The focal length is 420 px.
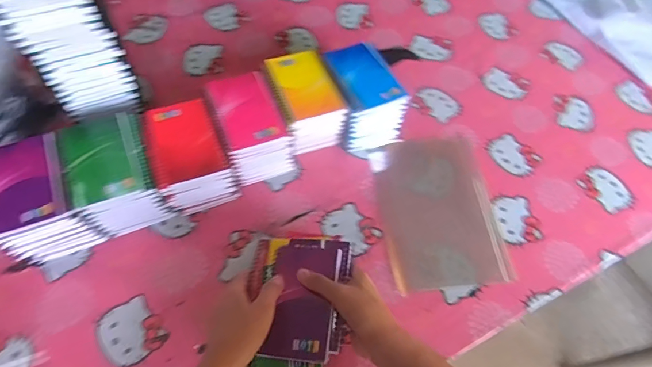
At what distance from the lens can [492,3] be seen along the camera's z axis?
0.952 metres

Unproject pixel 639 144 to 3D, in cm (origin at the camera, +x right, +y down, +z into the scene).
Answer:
(56.2, -7.1, 75.7)

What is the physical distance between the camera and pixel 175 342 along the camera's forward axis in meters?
0.535

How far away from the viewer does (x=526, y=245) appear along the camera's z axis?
635mm

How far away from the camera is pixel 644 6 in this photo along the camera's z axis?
0.913 m

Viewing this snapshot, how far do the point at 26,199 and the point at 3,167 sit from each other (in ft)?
0.220

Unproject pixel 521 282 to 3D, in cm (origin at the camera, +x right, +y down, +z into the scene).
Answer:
(27.7, 13.9, 59.6)

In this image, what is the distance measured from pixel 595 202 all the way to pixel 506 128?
0.186 metres

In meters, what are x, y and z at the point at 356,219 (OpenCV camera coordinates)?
(0.046, 0.054, 0.633)

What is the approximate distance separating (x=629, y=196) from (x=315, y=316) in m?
0.572

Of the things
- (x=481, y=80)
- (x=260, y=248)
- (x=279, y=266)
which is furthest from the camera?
(x=481, y=80)

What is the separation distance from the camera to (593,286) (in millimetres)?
1593

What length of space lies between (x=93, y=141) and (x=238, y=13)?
409 millimetres

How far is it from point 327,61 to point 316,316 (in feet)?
1.278

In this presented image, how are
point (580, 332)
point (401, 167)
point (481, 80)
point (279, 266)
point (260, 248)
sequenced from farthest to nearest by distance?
1. point (580, 332)
2. point (481, 80)
3. point (401, 167)
4. point (260, 248)
5. point (279, 266)

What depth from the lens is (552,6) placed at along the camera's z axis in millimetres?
919

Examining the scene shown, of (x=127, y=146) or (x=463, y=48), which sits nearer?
(x=127, y=146)

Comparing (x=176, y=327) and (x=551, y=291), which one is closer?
(x=176, y=327)

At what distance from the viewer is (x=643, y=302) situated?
1617 mm

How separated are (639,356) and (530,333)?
1.020 ft

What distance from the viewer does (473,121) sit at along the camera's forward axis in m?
0.744

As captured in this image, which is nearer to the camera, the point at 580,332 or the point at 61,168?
the point at 61,168

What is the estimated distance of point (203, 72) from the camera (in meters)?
0.771
